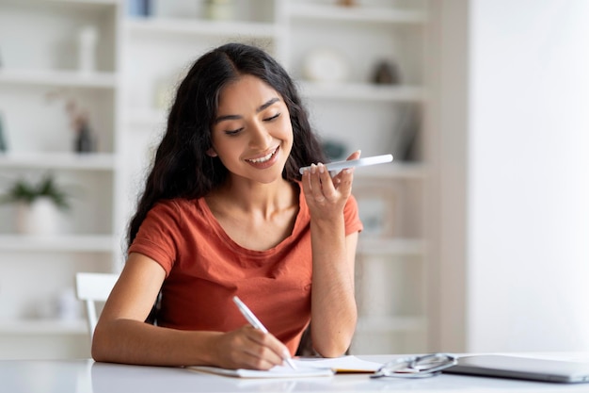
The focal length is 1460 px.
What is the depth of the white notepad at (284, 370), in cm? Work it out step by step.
Opposite edges: (205, 372), (380, 363)
Physical size ≈ 26.4 cm
Apparent size = √((380 - 205)² + (372 - 363)²) = 175 px
Distance = focal length · physical size / apparent size = 1460 · 26.4 / 175 = 220.3 cm
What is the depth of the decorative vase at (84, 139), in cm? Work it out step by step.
Opposite edges: (84, 123), (84, 152)
Physical size ≈ 9.4 cm
Apparent size = 152 - 123 = 29 px
Distance = focal length · physical size / apparent size = 1460 · 9.4 / 29 = 473.2 cm
